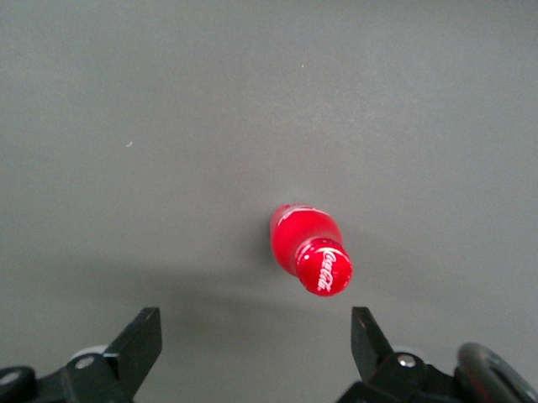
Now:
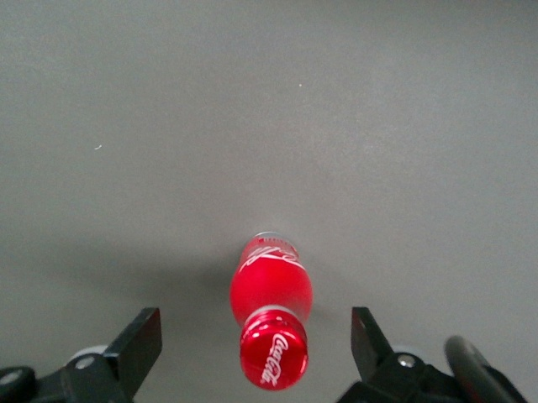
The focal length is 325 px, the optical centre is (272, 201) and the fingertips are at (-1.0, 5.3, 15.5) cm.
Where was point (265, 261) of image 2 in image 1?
[298, 213]
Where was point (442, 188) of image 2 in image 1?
[441, 142]
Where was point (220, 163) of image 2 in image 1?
[240, 144]
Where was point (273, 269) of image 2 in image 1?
[307, 216]
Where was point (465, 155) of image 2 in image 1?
[458, 110]
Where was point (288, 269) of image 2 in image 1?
[320, 215]
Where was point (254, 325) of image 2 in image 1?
[304, 251]
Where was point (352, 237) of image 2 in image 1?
[366, 196]
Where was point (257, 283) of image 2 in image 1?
[296, 227]
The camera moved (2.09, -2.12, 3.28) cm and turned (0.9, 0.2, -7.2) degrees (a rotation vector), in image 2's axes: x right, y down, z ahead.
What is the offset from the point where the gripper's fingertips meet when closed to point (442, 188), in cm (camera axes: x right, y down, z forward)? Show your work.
Same point in image 1: (441, 142)
Lens distortion: small
With the camera's turn undone = (441, 142) rotated by (-0.9, -0.2, 7.2) degrees = (445, 169)
Disparity in y = 169 - 188 = -19 px
Pixels from centre = 169 - 201 = -32 px
Depth = (focal length · move down - pixels from centre · move ahead) / disparity = (325 · (-2.12) - (-32) · 3.28) / (-19) = (-689 - (-104.96)) / (-19) = -584.04 / (-19) = 30.7 cm
Right of the camera ≈ 16.2 cm
Down from the camera ≈ -1.3 cm
Offset = (right, down, depth) - fingertips = (16.2, -1.3, 30.7) - (-1.0, 5.3, 15.5) = (17.2, -6.6, 15.2) cm
Between the fingers? no
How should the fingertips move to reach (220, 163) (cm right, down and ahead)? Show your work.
Same point in image 1: (240, 144)
Lens distortion: small
With the camera's turn undone = (240, 144) rotated by (-0.9, -0.2, 7.2) degrees = (246, 146)
Disparity in x = 246 - 220 = 26 px
Pixels from centre = 246 - 272 = -26 px
Depth = (focal length · move right - pixels from centre · move ahead) / disparity = (325 · 2.09 - (-26) · 3.28) / 26 = (679.25 - (-85.28)) / 26 = 764.53 / 26 = 29.4 cm
Right of the camera = (x - centre x) · depth / focal length = (220 - 272) · 29.4 / 325 = -4.7 cm
Down from the camera = (y - centre y) · depth / focal length = (163 - 201) · 29.4 / 325 = -3.4 cm
Offset = (right, down, depth) - fingertips = (-4.7, -3.4, 29.4) - (-1.0, 5.3, 15.5) = (-3.7, -8.7, 13.9) cm
Between the fingers? no
